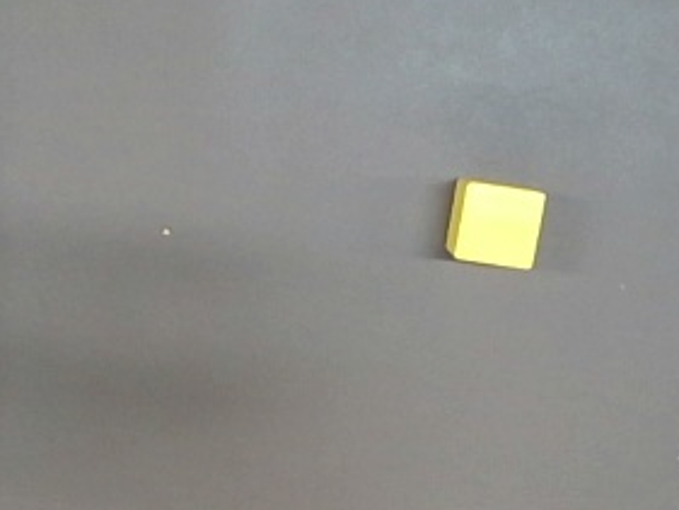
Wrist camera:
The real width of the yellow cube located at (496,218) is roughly 5.4 cm.
